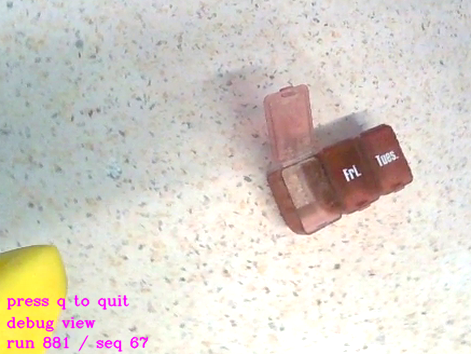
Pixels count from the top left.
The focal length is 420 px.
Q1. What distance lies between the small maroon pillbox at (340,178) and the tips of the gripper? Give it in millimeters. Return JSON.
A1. {"answer_mm": 149}

